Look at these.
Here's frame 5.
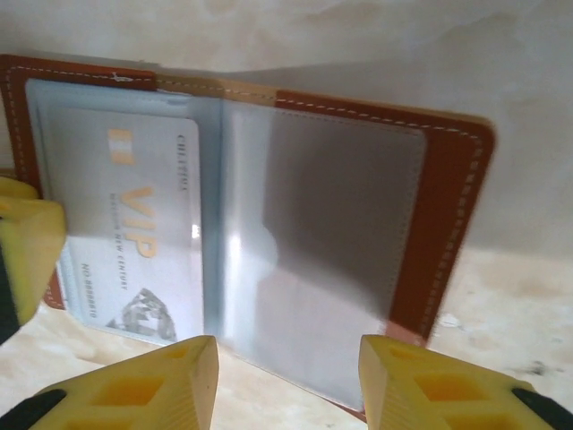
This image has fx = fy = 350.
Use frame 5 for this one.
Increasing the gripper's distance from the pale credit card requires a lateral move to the right.
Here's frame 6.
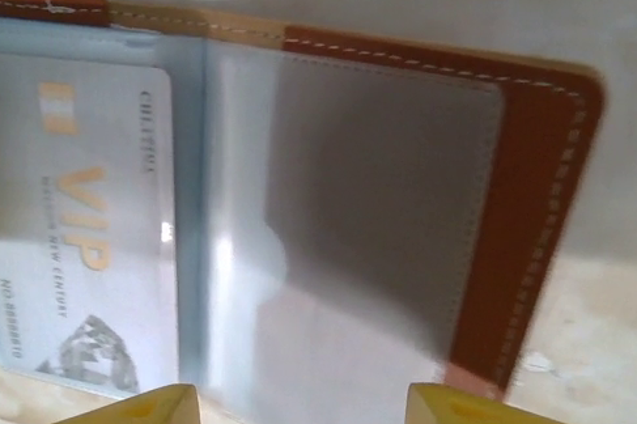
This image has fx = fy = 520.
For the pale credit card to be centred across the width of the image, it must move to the right.
